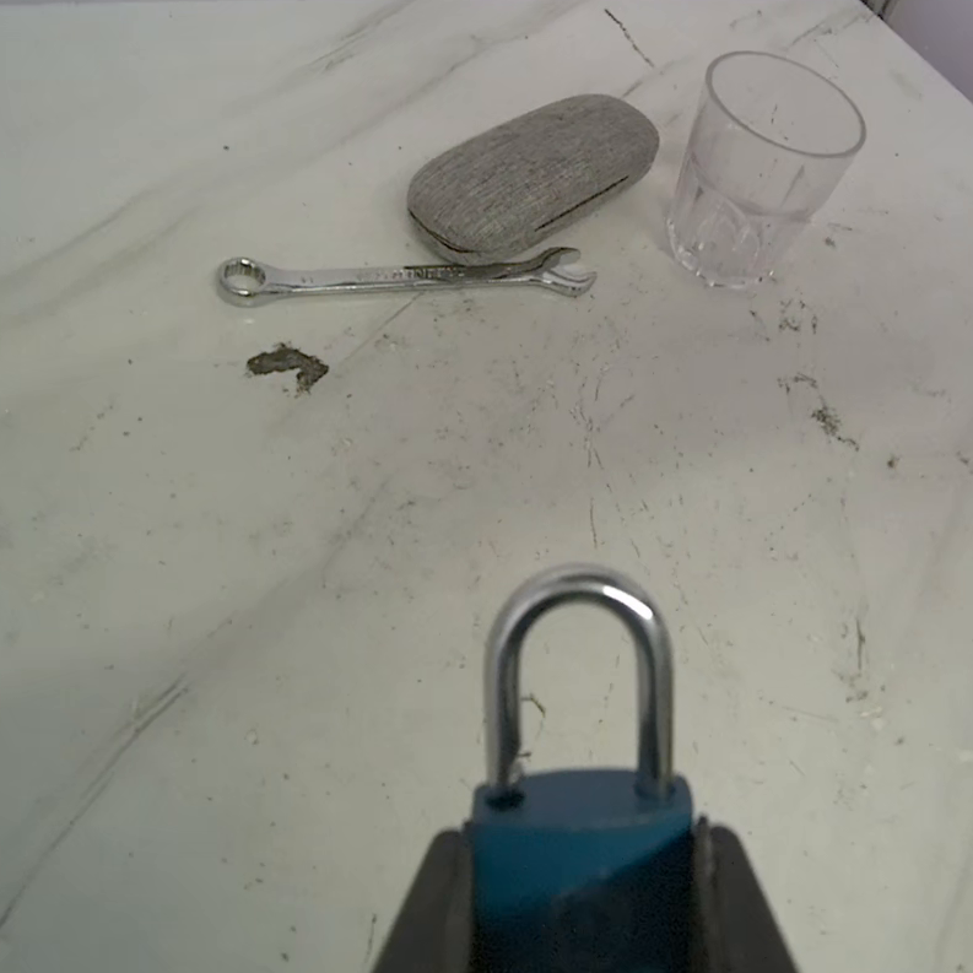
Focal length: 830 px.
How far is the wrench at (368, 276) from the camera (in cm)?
39.3
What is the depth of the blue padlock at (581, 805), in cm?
9.1
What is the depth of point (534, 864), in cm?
8.7
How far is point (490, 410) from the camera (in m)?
0.362
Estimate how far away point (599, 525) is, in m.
0.339
